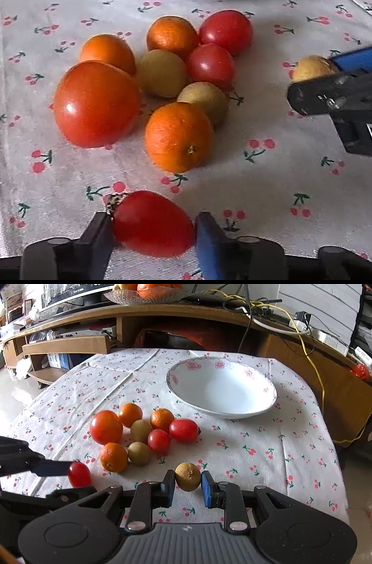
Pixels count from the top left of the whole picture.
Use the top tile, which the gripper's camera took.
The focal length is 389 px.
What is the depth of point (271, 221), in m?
0.17
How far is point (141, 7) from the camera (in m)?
0.29
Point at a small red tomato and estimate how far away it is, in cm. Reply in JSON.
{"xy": [154, 223], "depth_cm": 14.2}
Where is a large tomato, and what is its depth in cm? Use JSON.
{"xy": [96, 103], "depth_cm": 17.8}
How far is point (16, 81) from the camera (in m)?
0.24
